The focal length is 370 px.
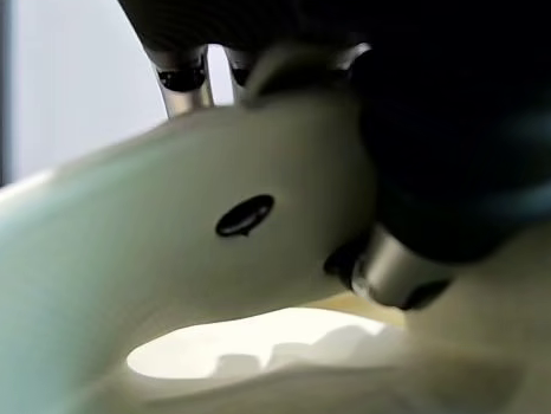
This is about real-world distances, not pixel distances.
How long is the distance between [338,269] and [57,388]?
8.2 cm

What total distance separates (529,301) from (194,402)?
102 mm

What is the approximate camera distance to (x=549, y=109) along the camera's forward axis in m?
0.042

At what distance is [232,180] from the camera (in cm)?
9.0

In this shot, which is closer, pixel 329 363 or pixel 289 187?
pixel 289 187

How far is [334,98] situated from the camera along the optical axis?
77 millimetres

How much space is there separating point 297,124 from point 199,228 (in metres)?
0.038

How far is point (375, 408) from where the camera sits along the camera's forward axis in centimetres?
9.6

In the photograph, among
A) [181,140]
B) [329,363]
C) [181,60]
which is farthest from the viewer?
[329,363]

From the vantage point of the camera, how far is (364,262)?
0.273 ft

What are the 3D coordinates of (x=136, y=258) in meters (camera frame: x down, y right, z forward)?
(0.012, -0.033, 0.090)

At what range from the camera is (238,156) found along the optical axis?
0.087m

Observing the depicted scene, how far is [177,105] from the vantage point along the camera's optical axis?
0.144 m

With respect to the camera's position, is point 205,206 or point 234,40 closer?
point 234,40

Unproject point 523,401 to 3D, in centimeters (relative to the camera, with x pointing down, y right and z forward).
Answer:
(5.1, 6.4, 8.7)

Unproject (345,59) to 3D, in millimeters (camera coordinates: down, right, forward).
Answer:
(-28, 13, 70)

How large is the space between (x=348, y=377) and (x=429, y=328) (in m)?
0.031

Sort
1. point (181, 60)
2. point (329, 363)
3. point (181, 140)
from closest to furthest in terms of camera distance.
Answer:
point (181, 140), point (181, 60), point (329, 363)

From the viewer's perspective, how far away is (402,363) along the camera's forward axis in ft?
0.392

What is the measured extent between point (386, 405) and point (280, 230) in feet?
0.189

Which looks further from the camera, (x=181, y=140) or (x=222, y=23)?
(x=181, y=140)

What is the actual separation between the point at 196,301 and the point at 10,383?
47 millimetres

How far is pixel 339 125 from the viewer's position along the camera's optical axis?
0.081 meters
